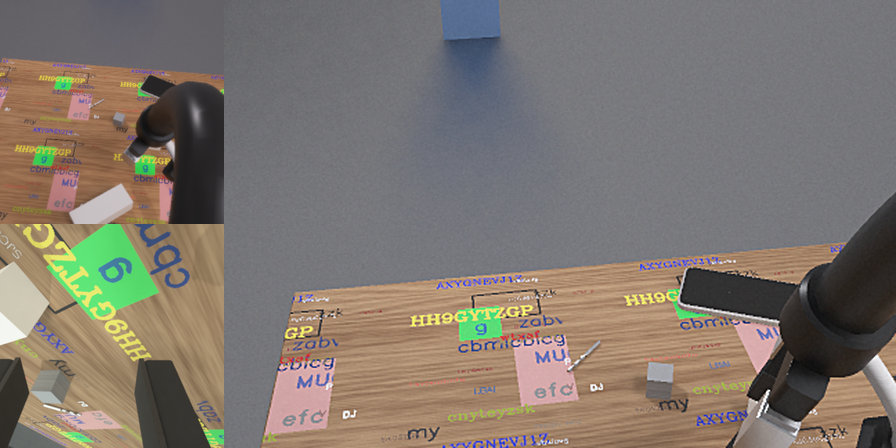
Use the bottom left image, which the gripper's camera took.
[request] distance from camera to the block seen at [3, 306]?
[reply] Roughly 4.1 inches.
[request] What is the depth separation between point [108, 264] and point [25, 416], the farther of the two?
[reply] By about 8.6 inches.
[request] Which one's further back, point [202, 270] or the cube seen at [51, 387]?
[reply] I think the cube seen at [51, 387].
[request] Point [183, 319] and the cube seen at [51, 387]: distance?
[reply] 5.0 inches or so.
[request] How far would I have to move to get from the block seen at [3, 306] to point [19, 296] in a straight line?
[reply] It comes to 0.5 inches.
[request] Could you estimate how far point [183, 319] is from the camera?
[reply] Approximately 4.8 inches.
